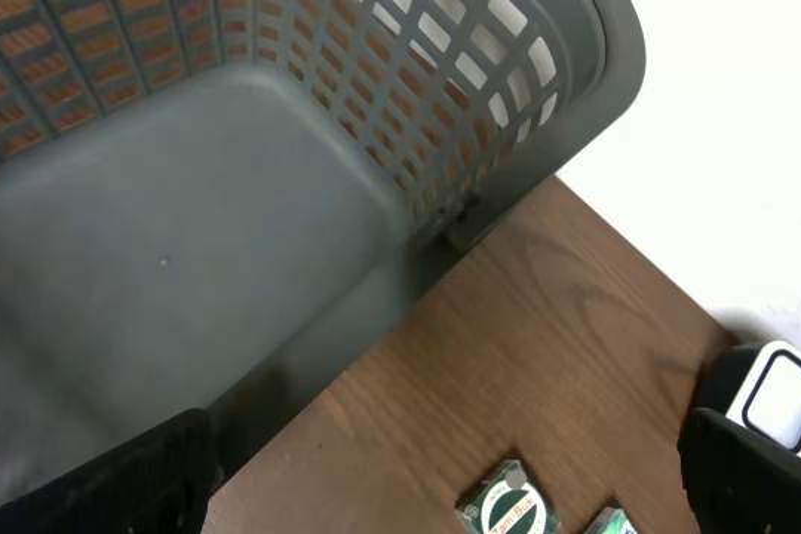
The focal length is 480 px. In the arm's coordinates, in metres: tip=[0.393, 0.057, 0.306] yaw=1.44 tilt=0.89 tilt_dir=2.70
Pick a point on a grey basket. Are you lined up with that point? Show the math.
Grey basket: pixel (218, 223)
Spot straight below the gripper: (296, 453)
Gap right in the picture: about -0.081 m
Gap up in the picture: about 0.164 m
Picture right, in the arm's axes = (cos(yaw), sin(yaw)) = (cos(1.44), sin(1.44)) = (0.130, 0.991)
Picture up, in the arm's axes = (-sin(yaw), cos(yaw)) = (-0.991, 0.130)
Move = gap right * picture right + gap up * picture up = -0.081 * (0.130, 0.991) + 0.164 * (-0.991, 0.130) = (-0.173, -0.059) m
New position = tip + move = (0.393, 0.057) + (-0.173, -0.059) = (0.220, -0.002) m
Length of the move = sqrt((-0.173)^2 + (-0.059)^2) = 0.183 m
Lined up (within 0.02 m)? 0.183 >= 0.02, so no
